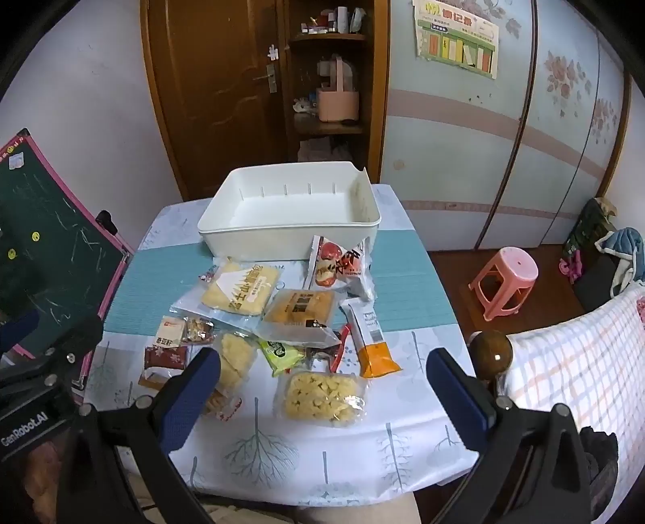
Distance from camera to the big pale cracker pack at (x=240, y=292): does it exceed 500 millimetres? (Y/N) N
how much behind the orange-ended stick pack at (x=373, y=341) is point (x=326, y=120)
In millimeters, please. Roughly is fine. Say it as you would aloud. six hundred fifteen millimetres
Point (x=329, y=124) is how far from the camera (millimeters)? Roughly is fine. Say it as you would aloud. nine hundred twenty-five millimetres
The red-printed bag at (x=339, y=264) vs the white bin at (x=290, y=210): is the first one nearer the camera? (Y/N) Y
Looking at this photo, what's the depth of point (x=482, y=284) (millimeters)? Roughly is fine. Say it as you would aloud. one thousand two hundred millimetres
how far away is the big pale cracker pack at (x=240, y=292) from the red-printed bag at (x=339, y=264)
In millimeters, please. Roughly is fine. Say it as you would aloud. one hundred forty-eight millimetres
